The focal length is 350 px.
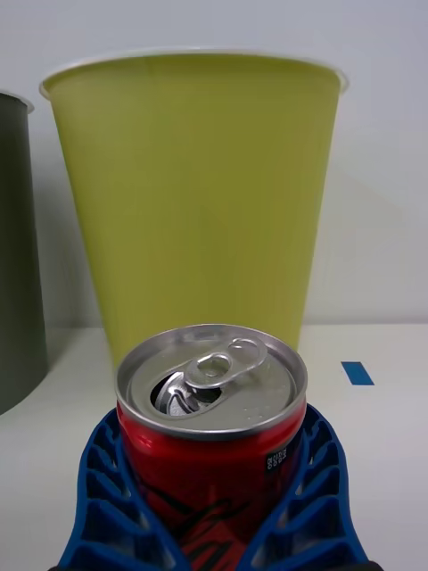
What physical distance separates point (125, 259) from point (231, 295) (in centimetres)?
6.9

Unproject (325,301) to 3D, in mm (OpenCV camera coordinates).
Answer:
(132, 17, 413)

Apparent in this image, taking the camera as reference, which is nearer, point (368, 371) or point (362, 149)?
point (368, 371)

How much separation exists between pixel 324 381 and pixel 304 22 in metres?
0.320

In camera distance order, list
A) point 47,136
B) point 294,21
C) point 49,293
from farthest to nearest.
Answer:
point 49,293
point 47,136
point 294,21

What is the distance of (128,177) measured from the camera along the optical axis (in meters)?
0.188

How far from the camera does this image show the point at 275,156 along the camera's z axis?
187mm

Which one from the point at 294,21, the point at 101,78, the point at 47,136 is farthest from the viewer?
the point at 47,136

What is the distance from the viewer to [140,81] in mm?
164

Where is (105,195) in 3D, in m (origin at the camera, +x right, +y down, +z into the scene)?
(-0.061, -0.052, 0.200)

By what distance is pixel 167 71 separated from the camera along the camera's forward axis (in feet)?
0.528

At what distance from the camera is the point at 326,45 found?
0.317 m

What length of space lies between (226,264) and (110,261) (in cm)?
7.4

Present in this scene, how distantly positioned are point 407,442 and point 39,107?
0.424 meters

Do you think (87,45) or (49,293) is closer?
(87,45)

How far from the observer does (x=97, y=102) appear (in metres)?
0.176

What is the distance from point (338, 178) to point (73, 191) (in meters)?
0.264

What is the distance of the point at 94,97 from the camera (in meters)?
0.176

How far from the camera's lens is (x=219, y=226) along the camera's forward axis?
0.644 feet

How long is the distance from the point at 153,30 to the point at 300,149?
0.221 m

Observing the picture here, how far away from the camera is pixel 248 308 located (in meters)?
0.224

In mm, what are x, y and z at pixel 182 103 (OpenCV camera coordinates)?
(-15, -88, 167)

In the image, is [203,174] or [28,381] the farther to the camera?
[28,381]
